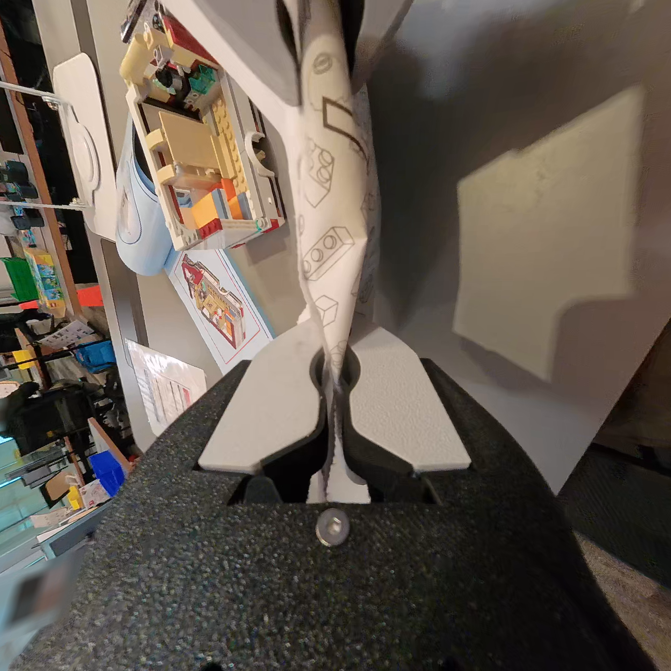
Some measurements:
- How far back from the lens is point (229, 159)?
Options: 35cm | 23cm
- 23cm
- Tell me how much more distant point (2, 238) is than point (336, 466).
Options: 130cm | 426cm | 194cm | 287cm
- 426cm
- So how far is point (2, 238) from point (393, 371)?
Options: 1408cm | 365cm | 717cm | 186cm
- 717cm
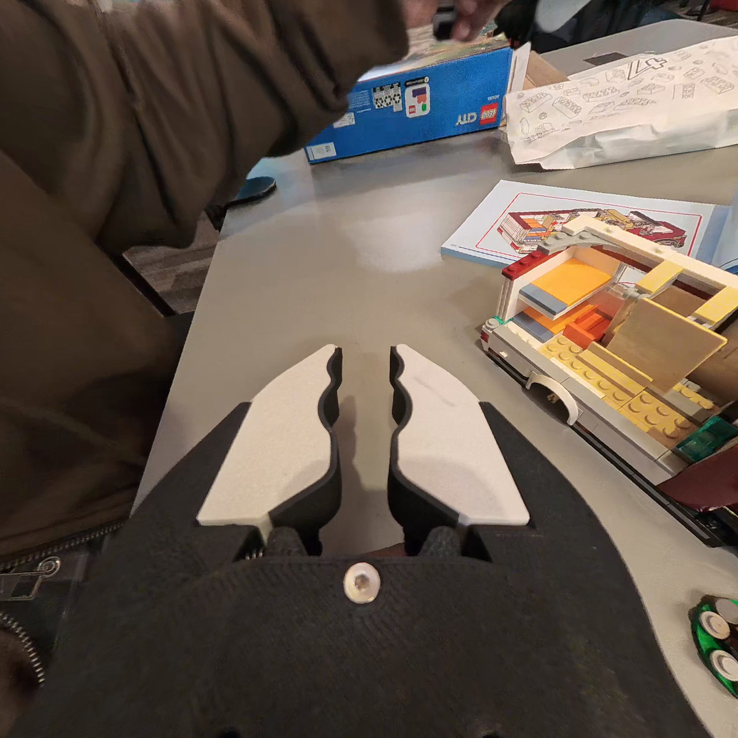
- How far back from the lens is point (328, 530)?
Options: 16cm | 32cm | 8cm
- 16cm
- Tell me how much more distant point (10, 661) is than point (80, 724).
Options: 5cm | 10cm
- 10cm
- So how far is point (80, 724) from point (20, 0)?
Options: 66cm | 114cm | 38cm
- 38cm
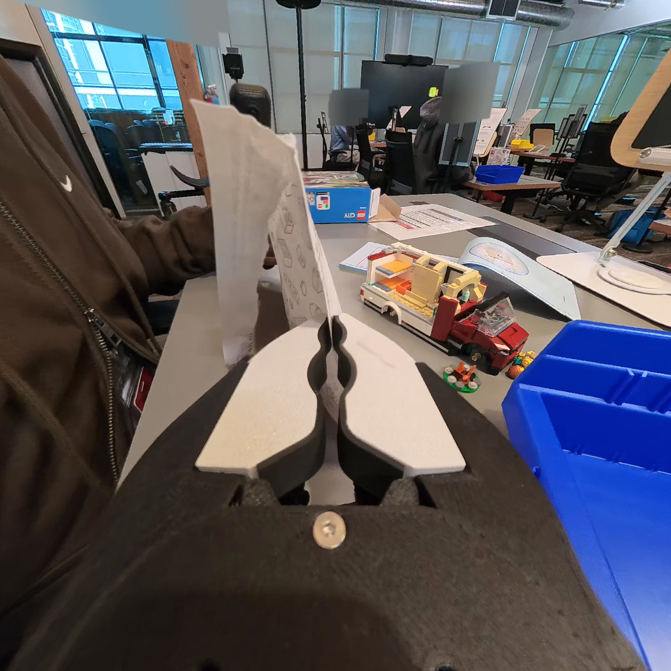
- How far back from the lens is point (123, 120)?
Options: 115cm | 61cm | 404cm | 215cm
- 404cm
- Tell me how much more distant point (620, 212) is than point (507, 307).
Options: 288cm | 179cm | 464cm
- 288cm
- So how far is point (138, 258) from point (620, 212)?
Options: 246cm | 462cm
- 462cm
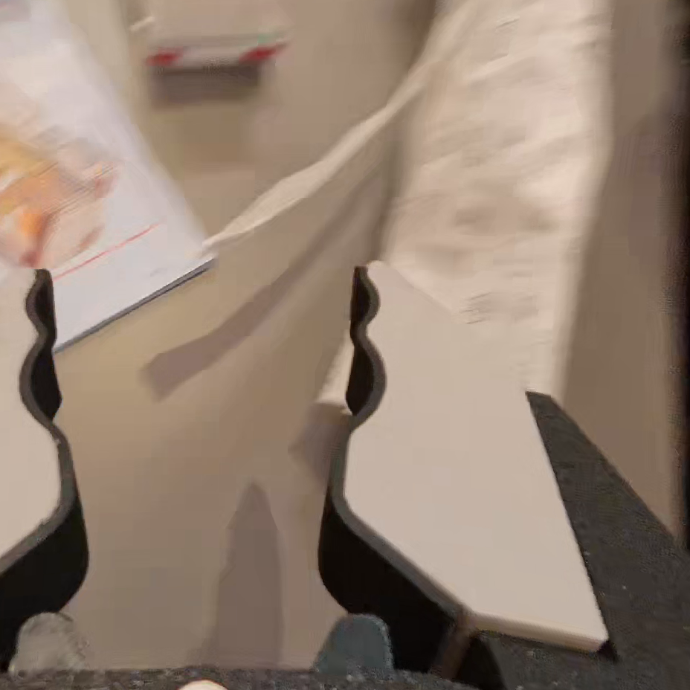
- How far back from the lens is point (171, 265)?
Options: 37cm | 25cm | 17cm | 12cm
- 25cm
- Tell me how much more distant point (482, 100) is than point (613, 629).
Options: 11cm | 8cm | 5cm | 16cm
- 16cm
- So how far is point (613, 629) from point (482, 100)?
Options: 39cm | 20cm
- 20cm
